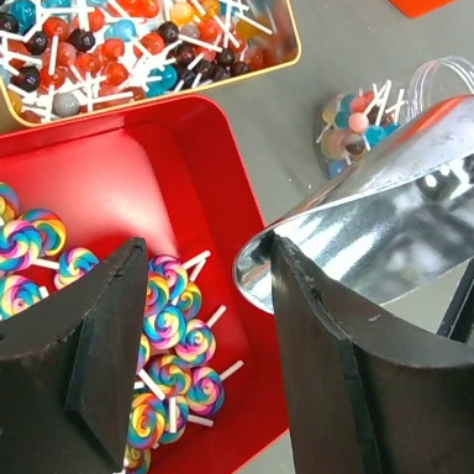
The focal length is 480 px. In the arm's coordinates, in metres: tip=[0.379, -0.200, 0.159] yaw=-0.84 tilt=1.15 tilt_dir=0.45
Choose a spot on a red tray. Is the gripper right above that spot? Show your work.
Red tray: at (154, 173)
Where the gripper would land: (80, 265)
Offset right in the image ≈ 0.044 m
Offset up in the image ≈ 0.056 m
Image right, in the arm's axes = (cos(yaw), sin(yaw)) = (cos(-0.84), sin(-0.84)) = (0.667, -0.745)
Image up, in the arm's axes = (-sin(yaw), cos(yaw)) = (0.745, 0.667)
Move = offset right × image right + offset up × image up = 0.044 × (0.667, -0.745) + 0.056 × (0.745, 0.667) = (0.071, 0.005) m
Target = tip + move = (0.379, -0.200) + (0.071, 0.005) = (0.450, -0.195) m
Length of the move = √(0.071² + 0.005²) = 0.071 m
Lined up (within 0.02 m)? 0.071 ≥ 0.02, so no
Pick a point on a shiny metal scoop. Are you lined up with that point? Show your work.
Shiny metal scoop: at (448, 187)
Where the gripper would land: (80, 265)
Offset right in the image ≈ 0.082 m
Offset up in the image ≈ 0.022 m
Image right, in the arm's axes = (cos(yaw), sin(yaw)) = (cos(-0.84), sin(-0.84)) = (0.667, -0.745)
Image up, in the arm's axes = (-sin(yaw), cos(yaw)) = (0.745, 0.667)
Move = offset right × image right + offset up × image up = 0.082 × (0.667, -0.745) + 0.022 × (0.745, 0.667) = (0.071, -0.046) m
Target = tip + move = (0.379, -0.200) + (0.071, -0.046) = (0.450, -0.246) m
Length of the move = √(0.071² + (-0.046)²) = 0.085 m
Lined up (within 0.02 m)? 0.085 ≥ 0.02, so no
